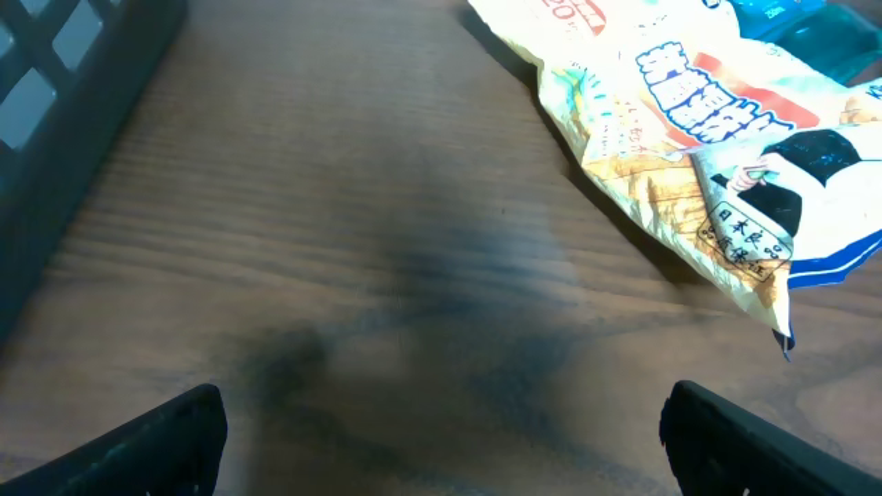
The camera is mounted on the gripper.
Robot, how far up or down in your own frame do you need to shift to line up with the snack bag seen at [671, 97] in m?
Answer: 0.046 m up.
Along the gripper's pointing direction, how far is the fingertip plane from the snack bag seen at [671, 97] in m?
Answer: ~0.136 m.
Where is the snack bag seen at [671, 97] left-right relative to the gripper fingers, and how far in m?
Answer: 0.101 m right.
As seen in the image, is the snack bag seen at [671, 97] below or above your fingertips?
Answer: Above.
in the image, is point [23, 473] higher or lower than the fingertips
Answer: Lower.
